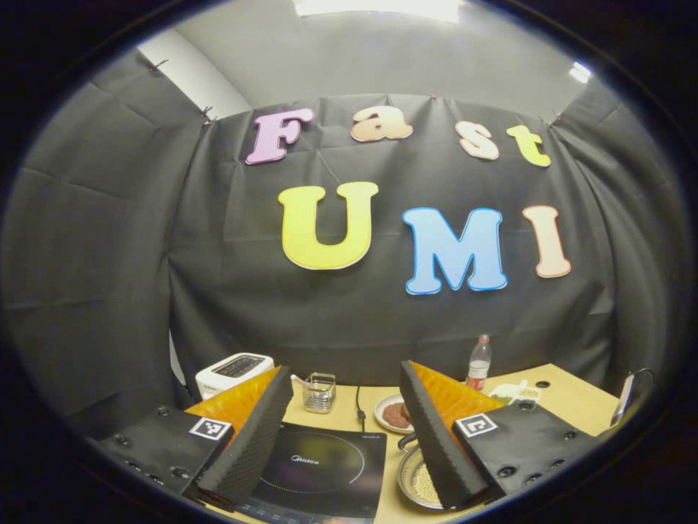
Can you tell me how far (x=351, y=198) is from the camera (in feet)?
2.520

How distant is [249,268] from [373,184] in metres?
0.548

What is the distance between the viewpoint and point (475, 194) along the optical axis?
730mm

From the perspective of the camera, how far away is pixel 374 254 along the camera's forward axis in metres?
0.737

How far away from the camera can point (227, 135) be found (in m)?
0.914

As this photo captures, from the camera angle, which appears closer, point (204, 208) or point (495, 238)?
point (495, 238)

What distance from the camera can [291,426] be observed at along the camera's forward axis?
36.9cm

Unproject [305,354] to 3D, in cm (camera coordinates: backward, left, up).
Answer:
(-71.0, 14.5, -34.9)

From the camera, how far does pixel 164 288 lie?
70.3 cm

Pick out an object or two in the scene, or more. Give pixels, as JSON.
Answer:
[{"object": "cooktop", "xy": [318, 466]}, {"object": "pot", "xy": [416, 482]}]

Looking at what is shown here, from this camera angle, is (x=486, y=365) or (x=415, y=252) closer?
(x=486, y=365)

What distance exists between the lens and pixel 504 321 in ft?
2.087

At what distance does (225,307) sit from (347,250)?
50.4 cm

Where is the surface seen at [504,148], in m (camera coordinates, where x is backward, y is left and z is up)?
(-0.751, -0.704, 0.579)

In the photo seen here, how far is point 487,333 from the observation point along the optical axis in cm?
64.0

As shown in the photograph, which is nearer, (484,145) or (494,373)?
(494,373)

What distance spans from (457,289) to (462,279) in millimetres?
37

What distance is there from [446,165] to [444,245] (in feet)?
1.201
